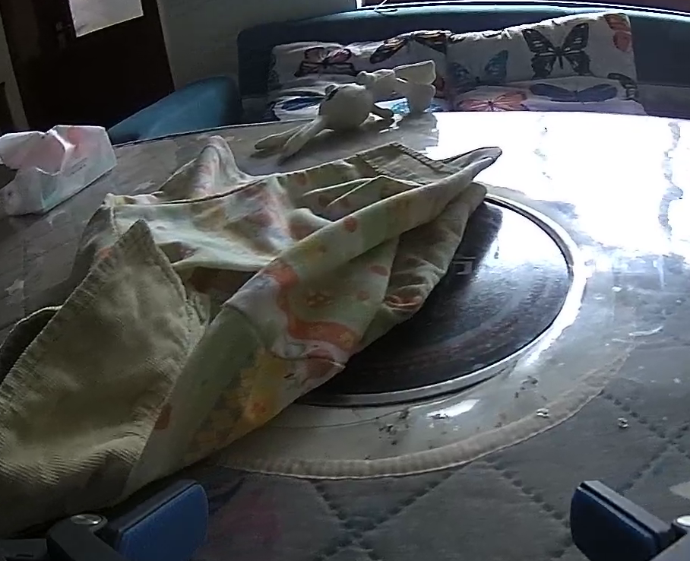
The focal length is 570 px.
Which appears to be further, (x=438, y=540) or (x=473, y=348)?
(x=473, y=348)

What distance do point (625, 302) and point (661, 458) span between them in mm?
108

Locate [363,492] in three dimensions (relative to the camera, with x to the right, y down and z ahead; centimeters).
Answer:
(0.6, 7.6, 19.4)

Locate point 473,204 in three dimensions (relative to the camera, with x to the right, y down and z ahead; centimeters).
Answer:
(8.8, -5.4, 38.1)

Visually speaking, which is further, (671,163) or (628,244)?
(671,163)

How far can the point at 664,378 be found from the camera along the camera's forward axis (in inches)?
8.54

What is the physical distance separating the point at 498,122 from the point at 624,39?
134.2cm

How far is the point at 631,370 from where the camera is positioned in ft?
0.74

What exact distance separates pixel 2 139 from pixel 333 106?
0.36 meters

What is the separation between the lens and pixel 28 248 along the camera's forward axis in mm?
468

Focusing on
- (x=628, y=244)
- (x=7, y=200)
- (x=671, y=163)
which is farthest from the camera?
(x=7, y=200)

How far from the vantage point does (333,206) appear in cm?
39.9

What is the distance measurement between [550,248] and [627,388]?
0.437 ft

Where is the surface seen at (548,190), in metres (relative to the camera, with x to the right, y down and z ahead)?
(0.151, -0.071, 0.404)

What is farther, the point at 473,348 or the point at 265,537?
the point at 473,348

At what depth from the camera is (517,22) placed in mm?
1673

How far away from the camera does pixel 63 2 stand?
2328 millimetres

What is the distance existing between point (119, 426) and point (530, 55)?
1.71 meters

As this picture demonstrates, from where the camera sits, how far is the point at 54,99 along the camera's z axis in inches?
98.33

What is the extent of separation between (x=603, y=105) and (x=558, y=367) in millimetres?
1554

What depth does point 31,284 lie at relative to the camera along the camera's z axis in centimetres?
39.8

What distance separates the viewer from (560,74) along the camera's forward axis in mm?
1584

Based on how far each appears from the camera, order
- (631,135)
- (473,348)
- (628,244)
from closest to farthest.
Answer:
(473,348) → (628,244) → (631,135)
